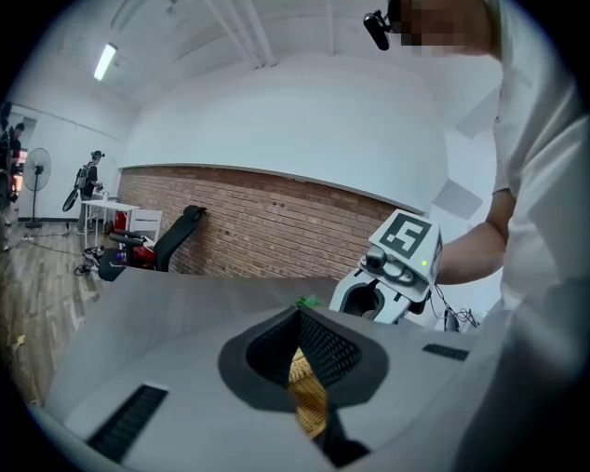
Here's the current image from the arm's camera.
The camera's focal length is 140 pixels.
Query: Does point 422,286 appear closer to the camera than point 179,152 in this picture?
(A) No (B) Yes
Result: (B)
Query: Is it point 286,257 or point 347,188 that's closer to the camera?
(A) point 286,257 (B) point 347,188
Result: (B)
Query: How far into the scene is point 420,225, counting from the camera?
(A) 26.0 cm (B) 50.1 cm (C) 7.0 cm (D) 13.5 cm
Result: (D)
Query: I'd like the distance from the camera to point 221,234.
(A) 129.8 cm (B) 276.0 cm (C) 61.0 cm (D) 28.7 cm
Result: (A)
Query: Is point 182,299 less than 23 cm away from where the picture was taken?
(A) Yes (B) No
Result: (B)
